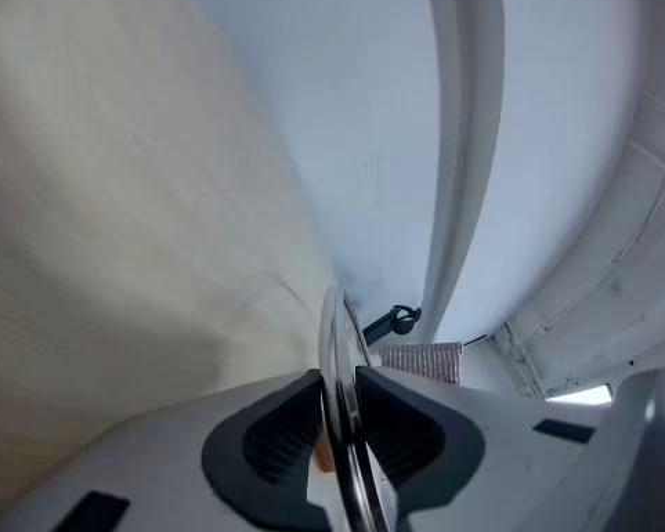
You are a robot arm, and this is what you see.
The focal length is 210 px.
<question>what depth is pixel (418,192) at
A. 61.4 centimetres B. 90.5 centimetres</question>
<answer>B</answer>
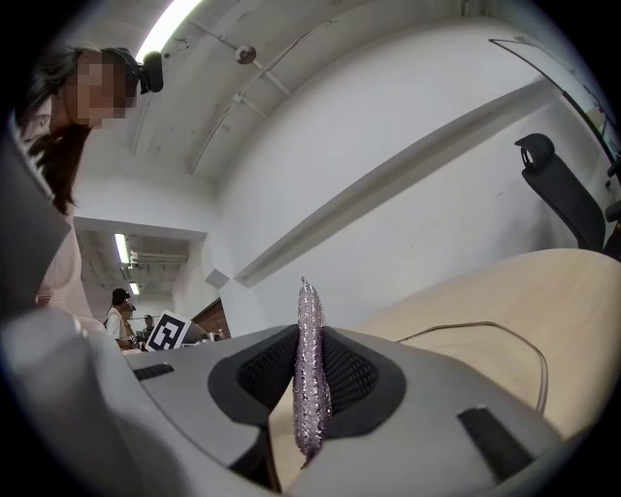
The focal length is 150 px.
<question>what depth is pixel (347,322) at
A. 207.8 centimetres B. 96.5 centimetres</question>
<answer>B</answer>
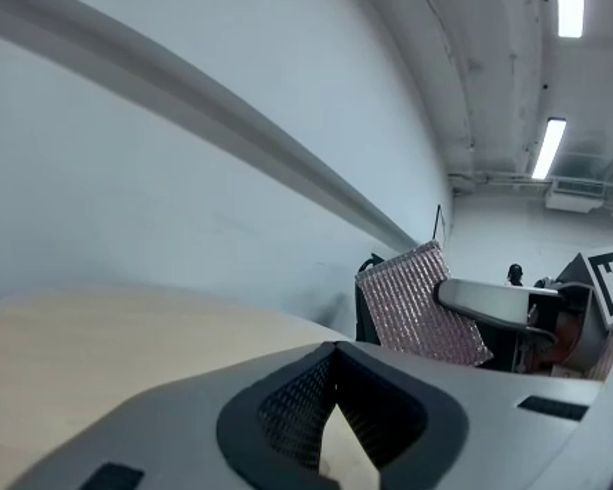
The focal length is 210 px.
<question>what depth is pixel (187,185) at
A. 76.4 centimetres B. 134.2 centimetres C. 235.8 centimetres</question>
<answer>A</answer>
